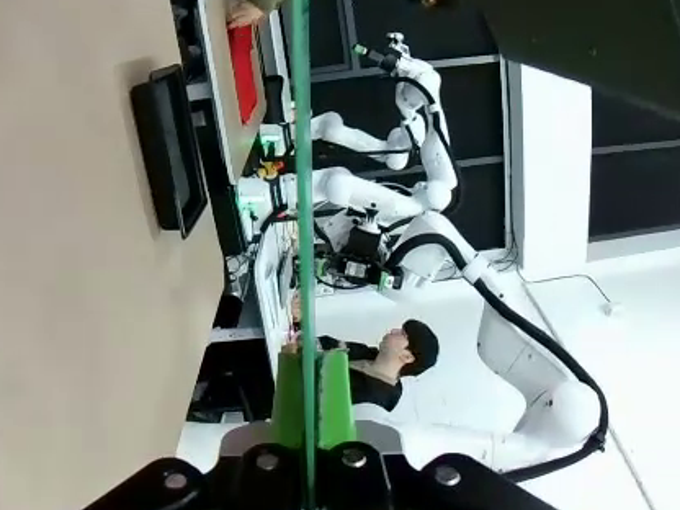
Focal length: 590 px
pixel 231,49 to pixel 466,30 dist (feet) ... 10
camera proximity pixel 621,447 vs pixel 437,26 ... pixel 621,447
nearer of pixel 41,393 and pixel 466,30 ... pixel 41,393
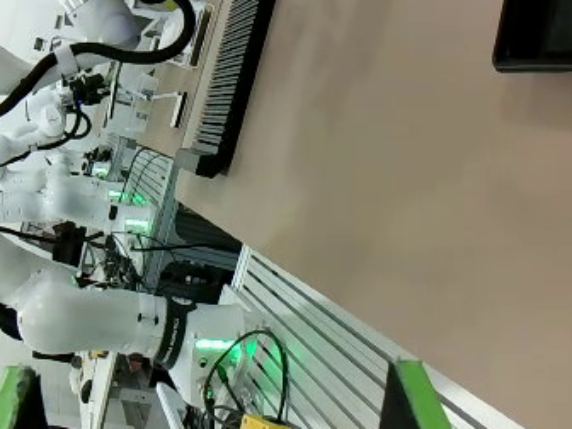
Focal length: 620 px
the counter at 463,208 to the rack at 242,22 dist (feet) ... 2
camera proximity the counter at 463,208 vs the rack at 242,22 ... counter
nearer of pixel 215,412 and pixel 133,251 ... pixel 215,412
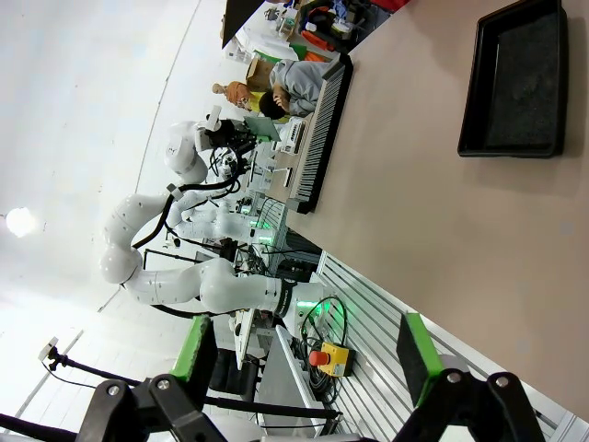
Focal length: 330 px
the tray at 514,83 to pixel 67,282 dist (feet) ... 19
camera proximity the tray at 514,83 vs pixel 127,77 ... tray at 514,83
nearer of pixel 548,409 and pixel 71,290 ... pixel 548,409
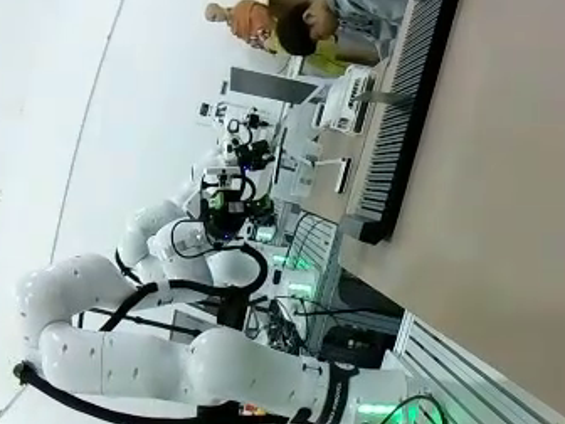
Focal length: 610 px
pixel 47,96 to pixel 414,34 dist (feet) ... 15
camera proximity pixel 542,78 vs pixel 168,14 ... pixel 542,78
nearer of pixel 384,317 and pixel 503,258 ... pixel 503,258
